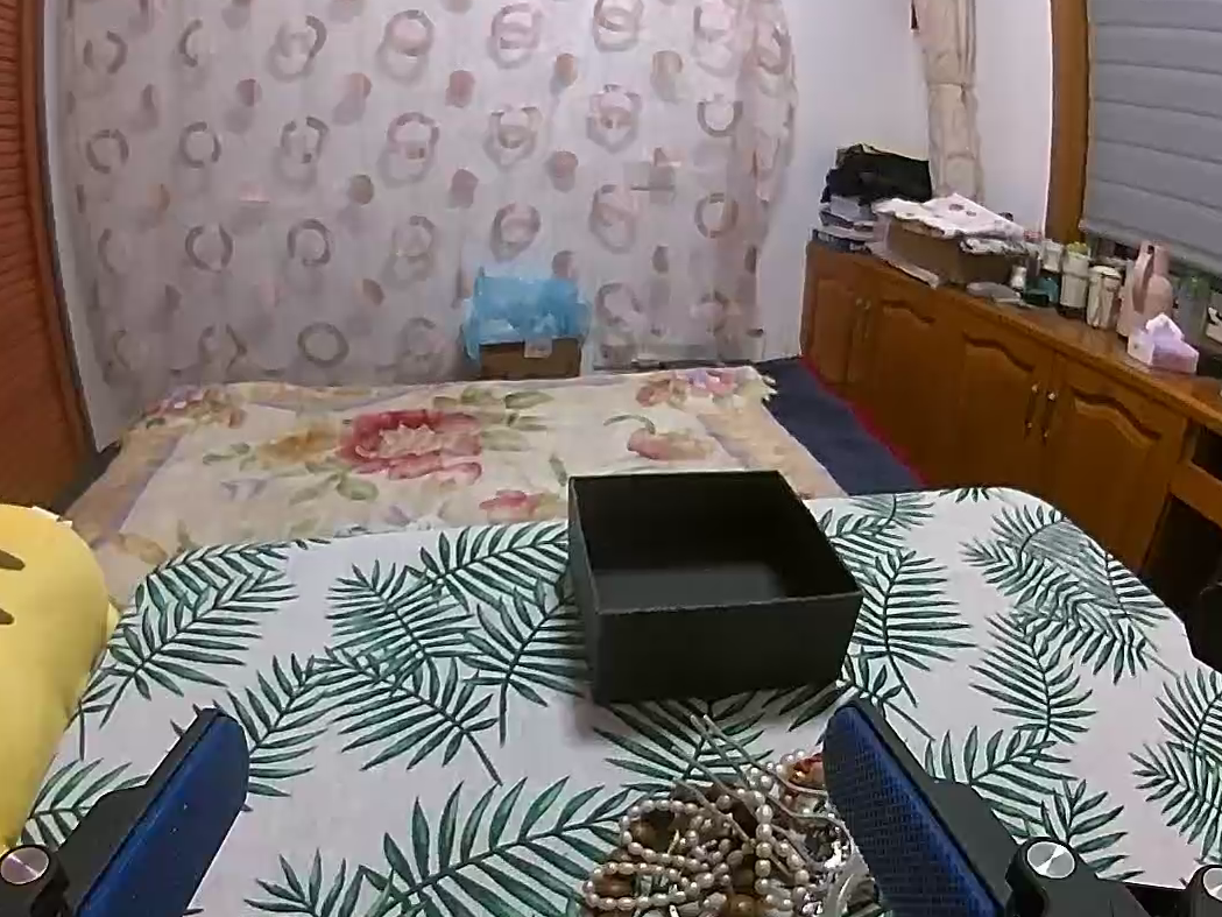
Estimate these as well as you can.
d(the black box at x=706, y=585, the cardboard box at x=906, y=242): 70.6 inches
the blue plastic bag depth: 83.9 inches
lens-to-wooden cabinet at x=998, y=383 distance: 56.5 inches
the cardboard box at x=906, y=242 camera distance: 67.7 inches
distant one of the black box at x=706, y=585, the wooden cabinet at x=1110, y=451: The wooden cabinet
